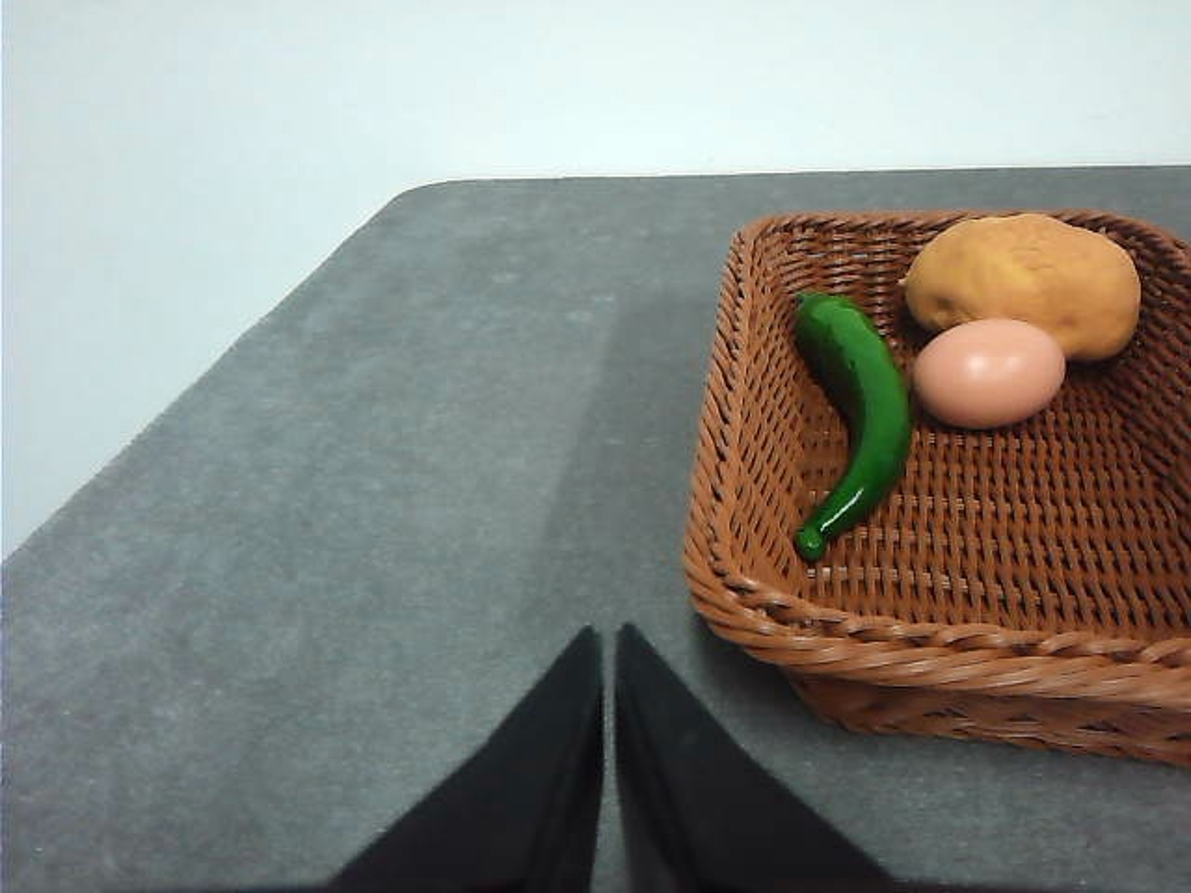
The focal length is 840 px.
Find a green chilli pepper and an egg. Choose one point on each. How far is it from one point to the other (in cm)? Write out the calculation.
Green chilli pepper: at (845, 352), depth ≈ 35.3 cm
Egg: at (987, 373), depth ≈ 32.7 cm
Difference in the image plane ≈ 4.8 cm
Depth difference = 35.3 − 32.7 = 2.6 cm
Total distance = √(difference in the image plane² + depth difference²) = √(4.8² + 2.6²) = 5.5 cm
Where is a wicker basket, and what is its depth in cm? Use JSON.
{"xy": [1007, 603], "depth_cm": 27.1}
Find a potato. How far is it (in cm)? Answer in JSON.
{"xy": [1031, 268], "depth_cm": 35.3}
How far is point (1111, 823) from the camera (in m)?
0.218
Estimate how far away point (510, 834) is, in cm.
7.3
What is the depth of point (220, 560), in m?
0.326
